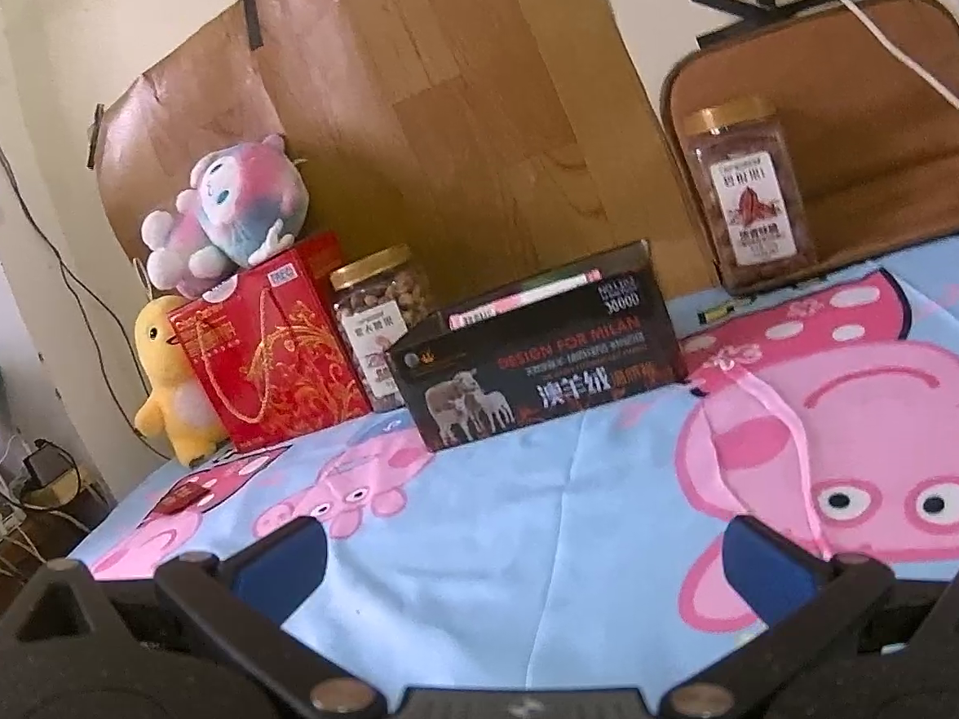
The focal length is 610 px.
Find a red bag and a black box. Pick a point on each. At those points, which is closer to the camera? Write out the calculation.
Red bag: at (270, 351), depth ≈ 62.3 cm
Black box: at (539, 368), depth ≈ 41.3 cm
Compare the depths: 41.3 < 62.3
Closer: black box
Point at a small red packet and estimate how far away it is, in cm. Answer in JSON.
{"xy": [182, 500], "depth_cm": 57.4}
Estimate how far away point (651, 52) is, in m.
0.566
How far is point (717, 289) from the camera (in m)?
0.581
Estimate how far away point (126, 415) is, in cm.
85.6
